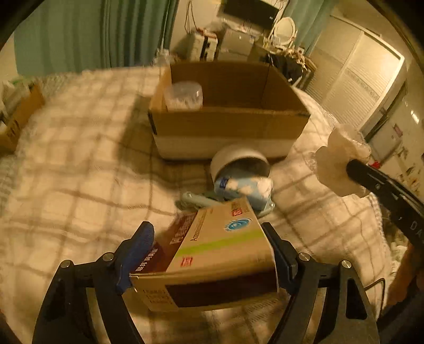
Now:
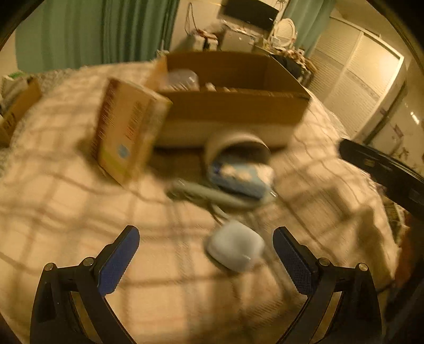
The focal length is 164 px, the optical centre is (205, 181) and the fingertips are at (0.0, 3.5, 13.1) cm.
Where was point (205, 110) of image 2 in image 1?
[210, 127]
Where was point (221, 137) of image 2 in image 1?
[225, 153]
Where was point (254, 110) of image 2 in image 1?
[256, 127]
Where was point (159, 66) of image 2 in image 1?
[163, 78]
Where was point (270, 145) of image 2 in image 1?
[271, 157]
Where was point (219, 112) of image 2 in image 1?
[223, 129]
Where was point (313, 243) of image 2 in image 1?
[304, 250]
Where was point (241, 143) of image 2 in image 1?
[244, 159]
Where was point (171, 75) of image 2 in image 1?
[175, 88]
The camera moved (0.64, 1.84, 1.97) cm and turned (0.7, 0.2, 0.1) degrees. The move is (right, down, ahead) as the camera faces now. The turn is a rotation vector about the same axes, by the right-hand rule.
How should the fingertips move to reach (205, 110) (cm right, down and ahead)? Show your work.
In image 1: (210, 127)
Lens distortion: too large to triangulate
Depth ≈ 17.5 cm
Right of the camera ≈ 0.0 cm
Down from the camera ≈ -8.1 cm
From the fingertips = (right, down, depth) − fingertips = (0.0, -8.1, 17.5) − (0.0, 3.5, 13.1) = (0.0, -11.6, 4.4) cm
Between the fingers? no
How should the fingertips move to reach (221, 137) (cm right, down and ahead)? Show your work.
In image 1: (225, 153)
Lens distortion: too large to triangulate
Depth ≈ 19.3 cm
Right of the camera = (x − centre x) × depth / focal length = (221 − 205) × 19.3 / 164 = 1.9 cm
Down from the camera = (y − centre y) × depth / focal length = (137 − 181) × 19.3 / 164 = -5.2 cm
From the fingertips = (right, down, depth) − fingertips = (1.9, -5.2, 19.3) − (0.0, 3.5, 13.1) = (1.9, -8.7, 6.2) cm
Between the fingers? no
